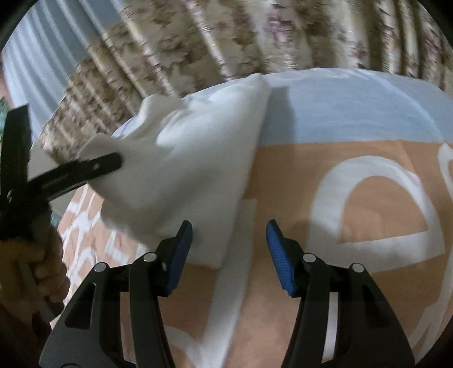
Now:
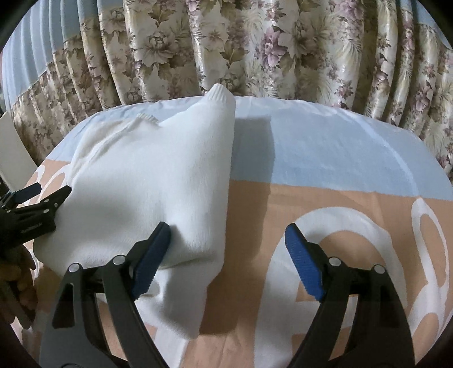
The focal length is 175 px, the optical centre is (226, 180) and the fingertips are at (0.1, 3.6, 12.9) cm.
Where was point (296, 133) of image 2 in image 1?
[316, 97]
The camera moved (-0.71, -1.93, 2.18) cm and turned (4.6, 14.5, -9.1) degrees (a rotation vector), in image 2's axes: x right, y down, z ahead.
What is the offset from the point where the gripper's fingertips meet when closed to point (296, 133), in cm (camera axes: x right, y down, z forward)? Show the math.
Same point in image 1: (316, 97)
Lens distortion: too large to triangulate
Depth by eye ≈ 23.3 cm
Right of the camera ≈ 10.0 cm
Down from the camera ≈ -6.9 cm
From the fingertips = (right, down, depth) - fingertips = (10.0, -6.9, 23.3) - (0.1, 3.6, 12.9) = (9.9, -10.5, 10.4) cm
Would the fingertips close on that exact spot? no
